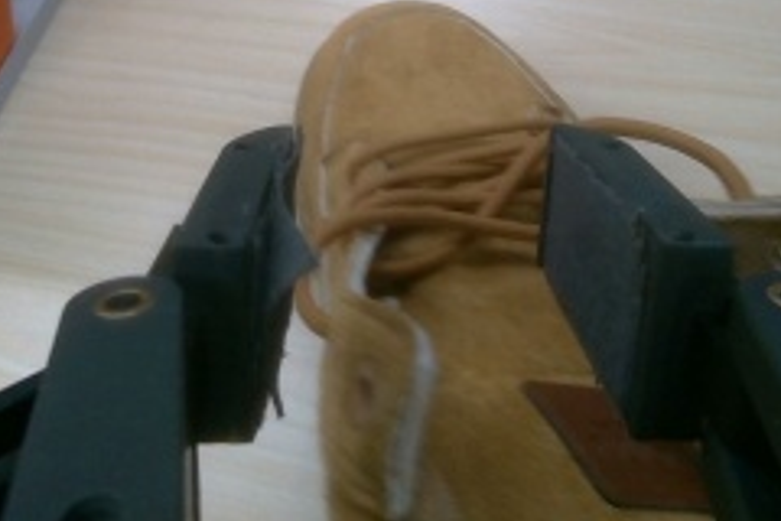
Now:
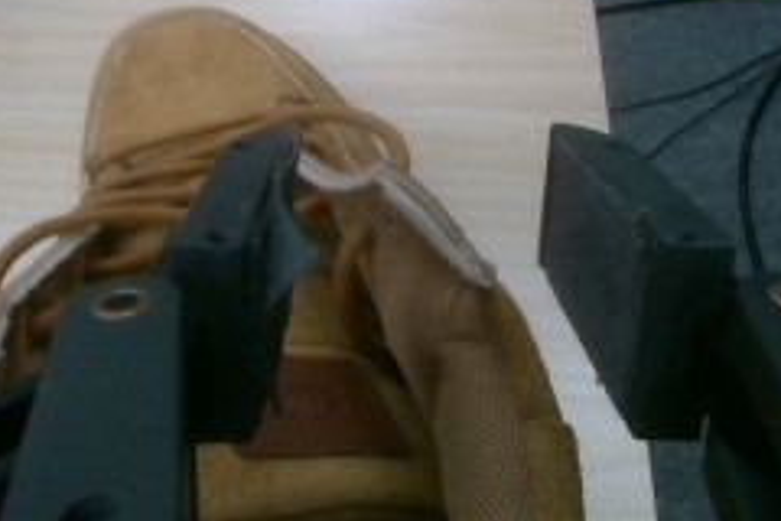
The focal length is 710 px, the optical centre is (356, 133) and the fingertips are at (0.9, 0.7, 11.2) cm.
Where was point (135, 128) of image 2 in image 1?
[384, 124]
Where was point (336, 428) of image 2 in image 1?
[679, 479]
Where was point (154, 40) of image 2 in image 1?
[387, 33]
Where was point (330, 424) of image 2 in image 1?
[671, 475]
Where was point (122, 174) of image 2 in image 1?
[387, 172]
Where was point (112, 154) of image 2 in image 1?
[370, 150]
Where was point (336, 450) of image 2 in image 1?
[688, 506]
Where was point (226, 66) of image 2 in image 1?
[469, 67]
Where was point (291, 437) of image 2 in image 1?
[650, 487]
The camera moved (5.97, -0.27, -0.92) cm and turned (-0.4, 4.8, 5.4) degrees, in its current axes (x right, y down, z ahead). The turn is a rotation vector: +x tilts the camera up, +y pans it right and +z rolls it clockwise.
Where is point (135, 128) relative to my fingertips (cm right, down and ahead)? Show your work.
Match in image 1: (384, 124)
Lens distortion: small
With the camera's turn undone = (384, 124) rotated by (0.4, -4.8, -5.4) degrees = (323, 119)
Disparity in x = 323 - 135 = 188 px
Pixels from centre = 323 - 356 = -33 px
Depth = (focal length × move right - pixels from centre × move ahead) / disparity = (710 × 5.97 - (-33) × (-0.92)) / 188 = (4238.7 - 30.36) / 188 = 4208.34 / 188 = 22.4 cm
Right of the camera = (x - centre x) × depth / focal length = (135 - 356) × 22.4 / 710 = -7.0 cm
Down from the camera = (y - centre y) × depth / focal length = (128 - 133) × 22.4 / 710 = -0.2 cm
Offset = (right, down, depth) - fingertips = (-7.0, -0.2, 22.4) - (0.9, 0.7, 11.2) = (-7.9, -0.9, 11.2) cm
Would closing now pinch that exact spot? no
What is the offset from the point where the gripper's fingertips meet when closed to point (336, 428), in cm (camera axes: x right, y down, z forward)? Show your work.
Match in image 1: (679, 479)
Lens distortion: small
With the camera's turn undone = (679, 479) rotated by (0.4, -4.8, -5.4) degrees = (638, 433)
Disparity in x = 638 - 336 = 302 px
Pixels from centre = 638 - 356 = 282 px
Depth = (focal length × move right - pixels from centre × move ahead) / disparity = (710 × 5.97 - 282 × (-0.92)) / 302 = (4238.7 - (-259.44)) / 302 = 4498.14 / 302 = 14.9 cm
Right of the camera = (x - centre x) × depth / focal length = (336 - 356) × 14.9 / 710 = -0.4 cm
Down from the camera = (y - centre y) × depth / focal length = (428 - 133) × 14.9 / 710 = 6.2 cm
Offset = (right, down, depth) - fingertips = (-0.4, 6.2, 14.9) - (0.9, 0.7, 11.2) = (-1.3, 5.5, 3.7) cm
Would closing now pinch that exact spot? no
